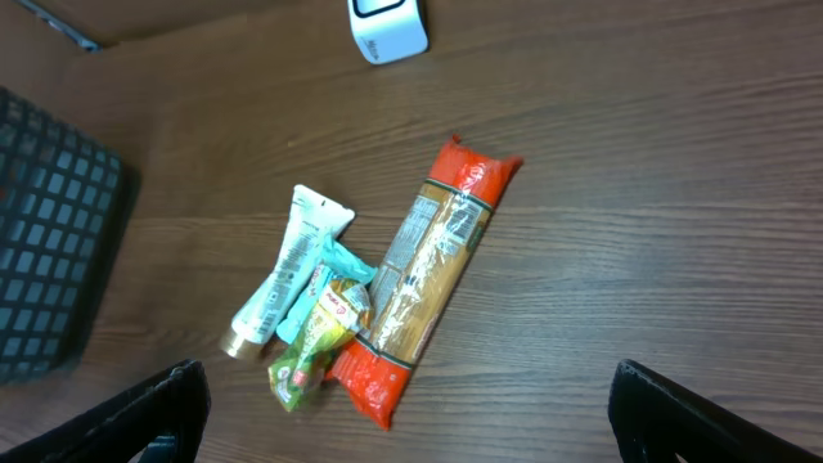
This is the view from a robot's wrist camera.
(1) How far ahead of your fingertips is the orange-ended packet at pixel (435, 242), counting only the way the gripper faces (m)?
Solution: 0.310
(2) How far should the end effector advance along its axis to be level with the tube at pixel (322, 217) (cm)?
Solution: 37.8
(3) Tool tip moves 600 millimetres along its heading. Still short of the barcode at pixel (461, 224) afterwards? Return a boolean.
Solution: False
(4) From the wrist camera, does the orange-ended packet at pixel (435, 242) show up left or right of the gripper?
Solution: right
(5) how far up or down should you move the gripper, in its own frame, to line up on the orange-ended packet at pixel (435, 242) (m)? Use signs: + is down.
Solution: 0.117
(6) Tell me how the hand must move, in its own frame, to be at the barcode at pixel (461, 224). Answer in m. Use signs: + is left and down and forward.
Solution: -0.052, 0.100, 0.317
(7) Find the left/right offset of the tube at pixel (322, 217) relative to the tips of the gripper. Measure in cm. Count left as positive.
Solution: 10.3
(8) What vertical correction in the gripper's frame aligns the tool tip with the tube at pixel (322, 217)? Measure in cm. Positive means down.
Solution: 11.9
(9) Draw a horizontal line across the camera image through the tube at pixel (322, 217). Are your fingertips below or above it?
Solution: Below
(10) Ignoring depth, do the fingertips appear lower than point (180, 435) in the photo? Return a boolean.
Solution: False
